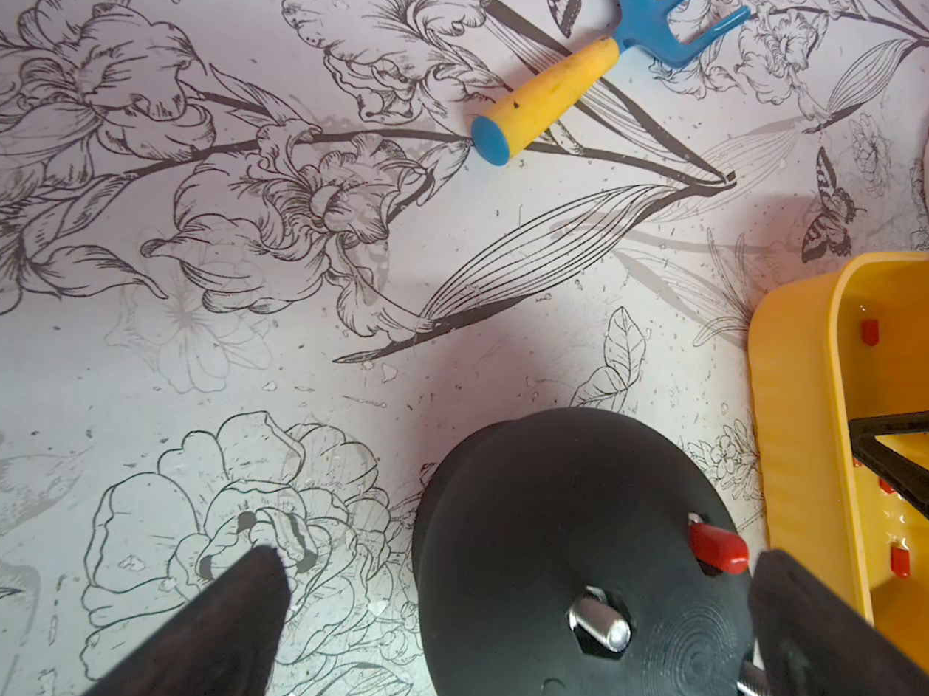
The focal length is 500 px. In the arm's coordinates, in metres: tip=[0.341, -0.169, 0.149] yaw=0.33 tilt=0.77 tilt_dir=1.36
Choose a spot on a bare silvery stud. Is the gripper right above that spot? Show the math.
Bare silvery stud: at (600, 626)
Going straight down, the gripper lands at: (382, 472)
Offset right in the image ~ 0.035 m
Offset up in the image ~ -0.022 m
Image right, in the arm's axes = (cos(yaw), sin(yaw)) = (cos(0.33), sin(0.33)) = (0.946, 0.324)
Image up, in the arm's axes = (-sin(yaw), cos(yaw)) = (-0.324, 0.946)
Move = offset right * image right + offset up * image up = 0.035 * (0.946, 0.324) + (-0.022) * (-0.324, 0.946) = (0.040, -0.009) m
Goal = tip + move = (0.341, -0.169) + (0.040, -0.009) = (0.381, -0.178) m
Distance to move = sqrt(0.040**2 + (-0.009)**2) = 0.041 m
Lined up (within 0.02 m)? 0.041 >= 0.02, so no
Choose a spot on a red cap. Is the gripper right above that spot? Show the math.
Red cap: at (718, 546)
Going straight down, the gripper lands at: (382, 472)
Offset right in the image ~ 0.070 m
Offset up in the image ~ -0.008 m
Image right, in the arm's axes = (cos(yaw), sin(yaw)) = (cos(0.33), sin(0.33)) = (0.946, 0.324)
Image up, in the arm's axes = (-sin(yaw), cos(yaw)) = (-0.324, 0.946)
Move = offset right * image right + offset up * image up = 0.070 * (0.946, 0.324) + (-0.008) * (-0.324, 0.946) = (0.069, 0.015) m
Goal = tip + move = (0.341, -0.169) + (0.069, 0.015) = (0.410, -0.154) m
Distance to move = sqrt(0.069**2 + 0.015**2) = 0.071 m
Lined up (within 0.02 m)? 0.071 >= 0.02, so no
